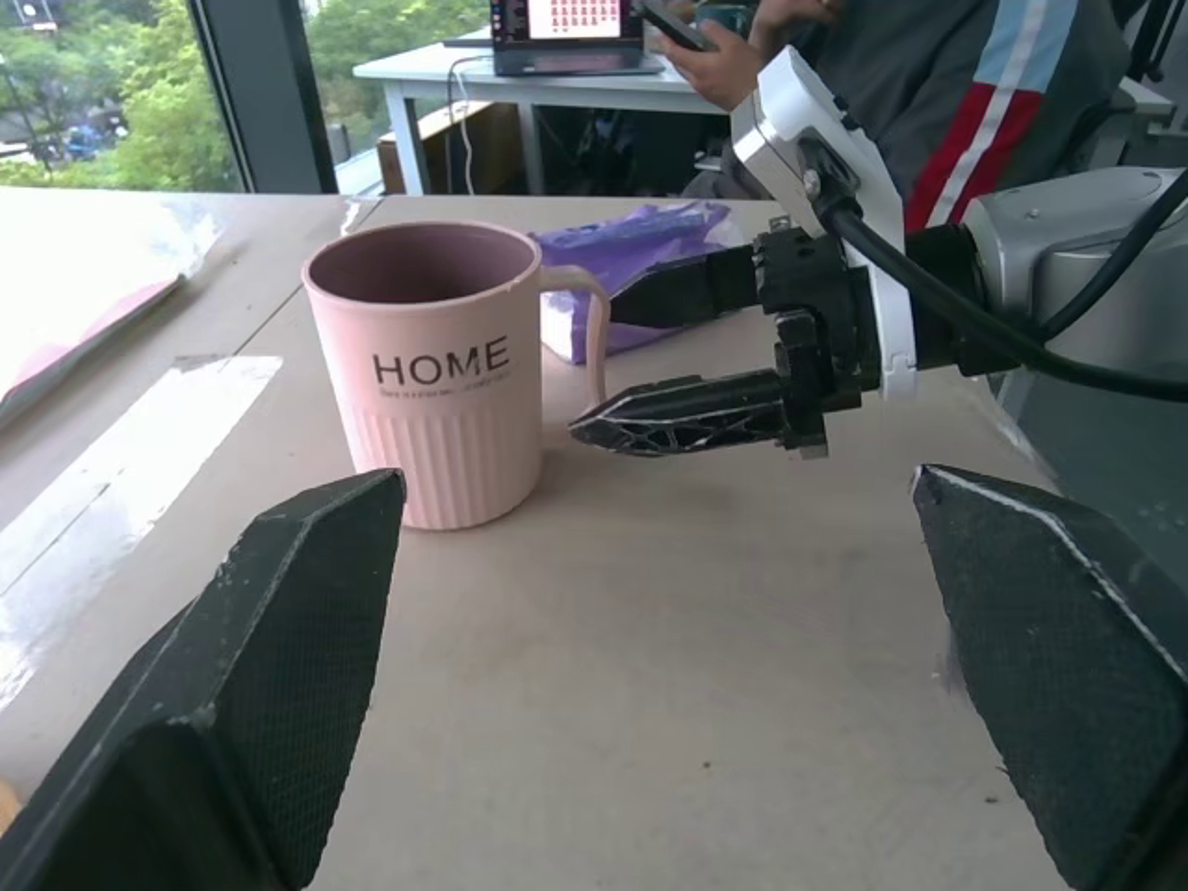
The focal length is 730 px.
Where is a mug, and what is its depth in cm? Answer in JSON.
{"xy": [446, 381], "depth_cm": 25.0}
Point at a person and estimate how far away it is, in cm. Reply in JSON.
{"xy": [929, 93], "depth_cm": 81.2}
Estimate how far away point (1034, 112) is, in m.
0.78
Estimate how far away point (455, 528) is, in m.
0.29
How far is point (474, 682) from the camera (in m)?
0.24
